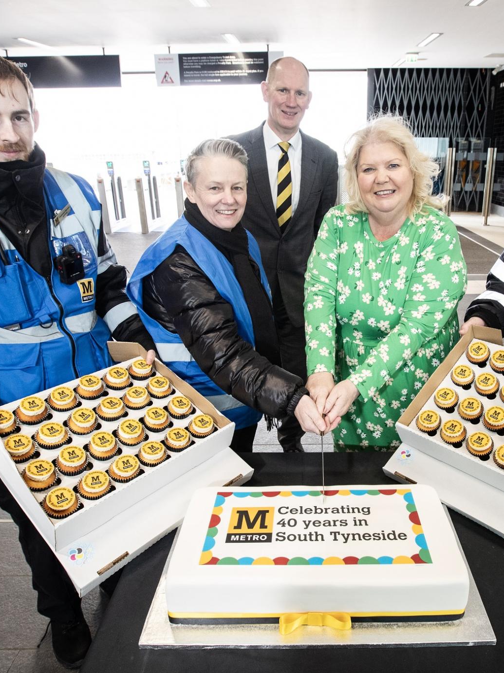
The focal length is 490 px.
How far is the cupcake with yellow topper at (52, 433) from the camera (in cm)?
102.1
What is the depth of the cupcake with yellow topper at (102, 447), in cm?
101.8
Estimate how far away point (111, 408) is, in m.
1.12
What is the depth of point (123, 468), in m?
0.96
